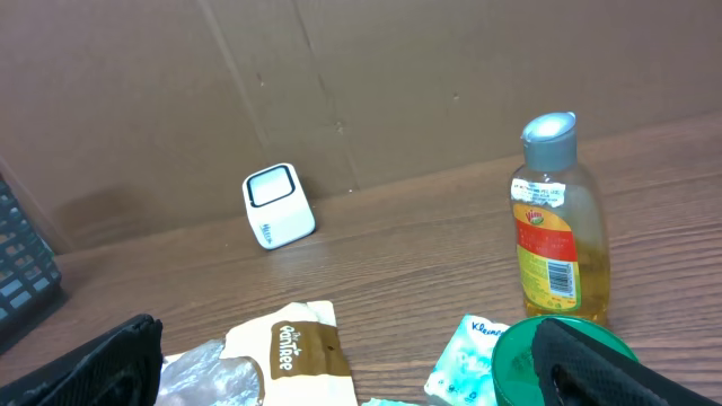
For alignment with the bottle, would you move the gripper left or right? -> Right.
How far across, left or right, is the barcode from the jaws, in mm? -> 139 mm to the right.
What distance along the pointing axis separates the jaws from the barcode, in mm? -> 139 mm.
